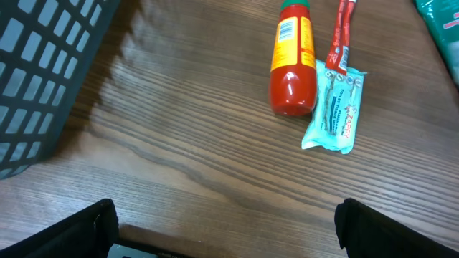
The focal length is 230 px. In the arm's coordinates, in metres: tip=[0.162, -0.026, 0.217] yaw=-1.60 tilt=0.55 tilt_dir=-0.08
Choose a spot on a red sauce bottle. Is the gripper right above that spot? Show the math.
Red sauce bottle: at (294, 77)
Spot straight below the gripper: (222, 169)
Error right in the image ≈ 0.085 m
Error up in the image ≈ 0.116 m
Image right, in the arm's axes = (cos(yaw), sin(yaw)) = (cos(-1.60), sin(-1.60)) = (-0.029, -1.000)
Image up, in the arm's axes = (-sin(yaw), cos(yaw)) = (1.000, -0.029)
Move = error right · image right + error up · image up = 0.085 · (-0.029, -1.000) + 0.116 · (1.000, -0.029) = (0.114, -0.088) m
New position = tip + move = (0.162, -0.026) + (0.114, -0.088) = (0.276, -0.114) m
Length of the move = √(0.114² + (-0.088)²) = 0.144 m
Lined up (within 0.02 m)? 0.144 ≥ 0.02, so no
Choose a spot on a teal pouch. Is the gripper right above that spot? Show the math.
Teal pouch: at (330, 132)
Spot straight below the gripper: (222, 169)
Error right in the image ≈ 0.143 m
Error up in the image ≈ 0.051 m
Image right, in the arm's axes = (cos(yaw), sin(yaw)) = (cos(-1.60), sin(-1.60)) = (-0.029, -1.000)
Image up, in the arm's axes = (-sin(yaw), cos(yaw)) = (1.000, -0.029)
Move = error right · image right + error up · image up = 0.143 · (-0.029, -1.000) + 0.051 · (1.000, -0.029) = (0.047, -0.144) m
New position = tip + move = (0.162, -0.026) + (0.047, -0.144) = (0.209, -0.170) m
Length of the move = √(0.047² + (-0.144)²) = 0.151 m
Lined up (within 0.02 m)? 0.151 ≥ 0.02, so no
